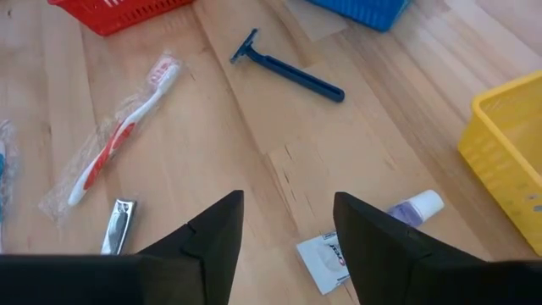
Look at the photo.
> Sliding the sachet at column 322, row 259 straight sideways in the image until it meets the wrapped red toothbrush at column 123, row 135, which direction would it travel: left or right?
left
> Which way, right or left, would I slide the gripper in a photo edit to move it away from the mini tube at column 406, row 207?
left
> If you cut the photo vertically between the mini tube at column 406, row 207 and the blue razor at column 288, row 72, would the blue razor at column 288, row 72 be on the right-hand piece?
no
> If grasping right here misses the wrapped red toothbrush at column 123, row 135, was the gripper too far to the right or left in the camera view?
right
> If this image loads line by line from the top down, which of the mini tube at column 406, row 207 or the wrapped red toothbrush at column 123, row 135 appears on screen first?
the wrapped red toothbrush
